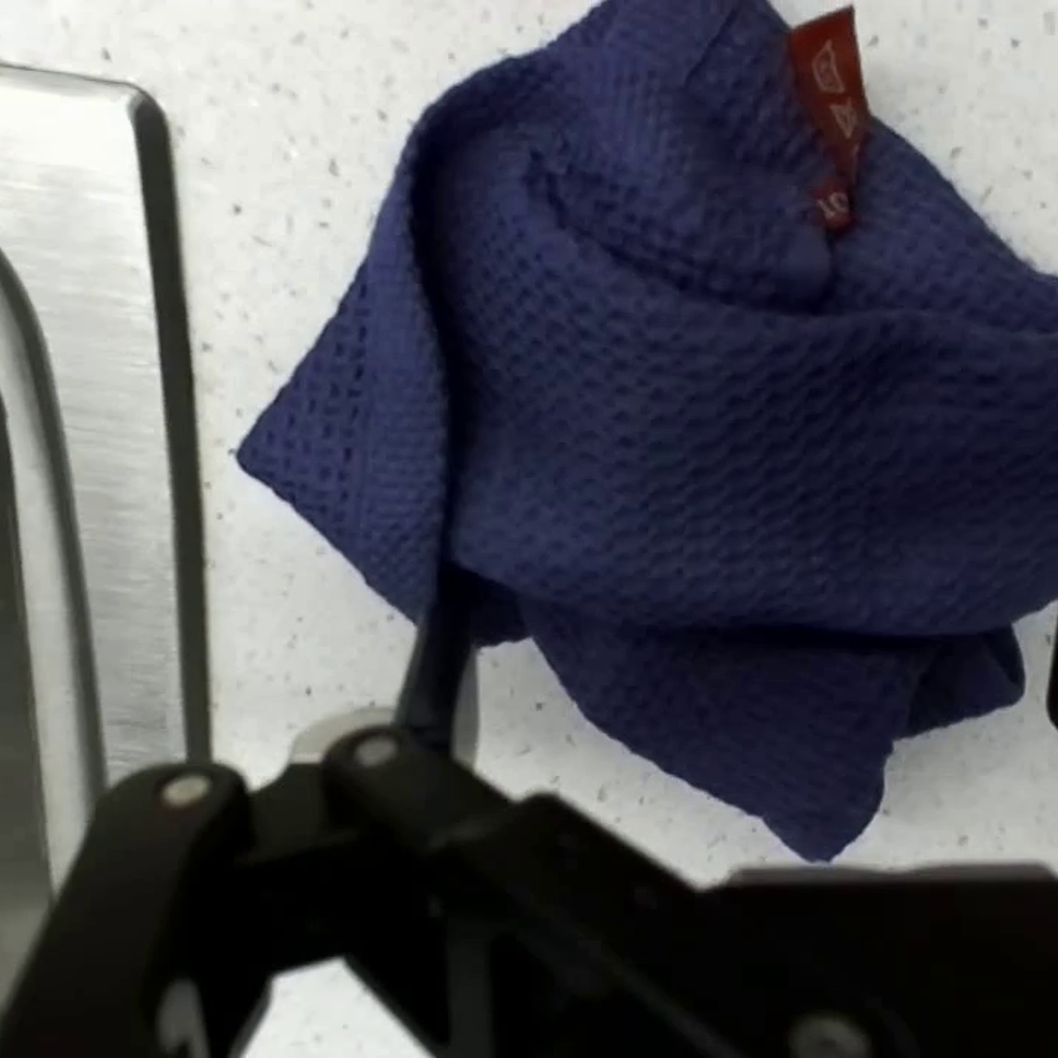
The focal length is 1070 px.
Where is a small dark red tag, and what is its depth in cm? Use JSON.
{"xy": [825, 53], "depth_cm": 19.0}
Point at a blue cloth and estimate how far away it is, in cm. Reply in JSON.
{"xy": [772, 445], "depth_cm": 19.2}
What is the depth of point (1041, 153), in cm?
22.0
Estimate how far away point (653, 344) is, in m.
0.184
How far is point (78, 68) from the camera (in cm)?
22.9
